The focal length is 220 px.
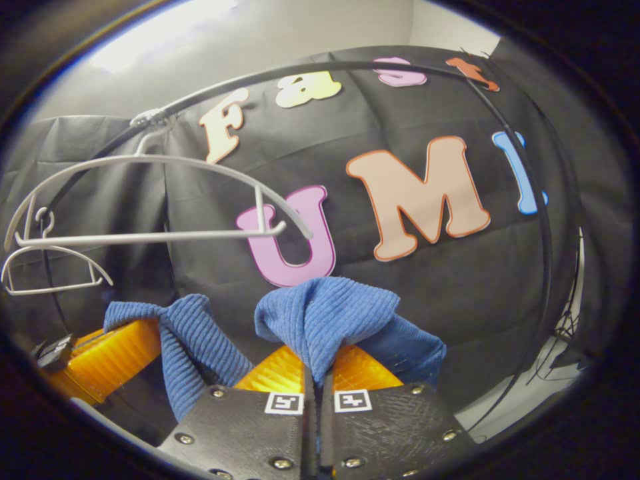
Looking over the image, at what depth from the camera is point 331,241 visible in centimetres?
52.3

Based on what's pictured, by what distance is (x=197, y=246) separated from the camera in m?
0.62

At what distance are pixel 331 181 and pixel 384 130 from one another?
8.69 inches

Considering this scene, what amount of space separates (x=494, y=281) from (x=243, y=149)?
869 millimetres

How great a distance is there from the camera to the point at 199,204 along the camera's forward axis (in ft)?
2.07

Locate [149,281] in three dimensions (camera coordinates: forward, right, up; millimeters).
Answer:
(545, -586, -158)

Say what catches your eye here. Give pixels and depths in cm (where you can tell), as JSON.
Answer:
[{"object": "black rail", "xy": [355, 67]}, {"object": "blue ribbed-knit cloth", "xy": [321, 317], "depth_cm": 11.1}, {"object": "white hanger", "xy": [155, 200]}]

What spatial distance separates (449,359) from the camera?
1.465 feet

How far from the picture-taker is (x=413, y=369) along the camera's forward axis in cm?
12.3

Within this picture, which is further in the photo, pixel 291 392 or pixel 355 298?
pixel 355 298

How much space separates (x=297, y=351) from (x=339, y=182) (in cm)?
47.3

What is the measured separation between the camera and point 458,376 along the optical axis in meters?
0.44

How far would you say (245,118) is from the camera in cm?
62.3

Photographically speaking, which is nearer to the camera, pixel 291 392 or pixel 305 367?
pixel 291 392

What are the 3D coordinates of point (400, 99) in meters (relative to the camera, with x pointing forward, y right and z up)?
(0.480, 0.246, 0.488)

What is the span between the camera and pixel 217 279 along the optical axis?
0.61 metres

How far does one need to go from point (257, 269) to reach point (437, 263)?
480mm

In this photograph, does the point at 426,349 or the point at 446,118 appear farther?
the point at 446,118
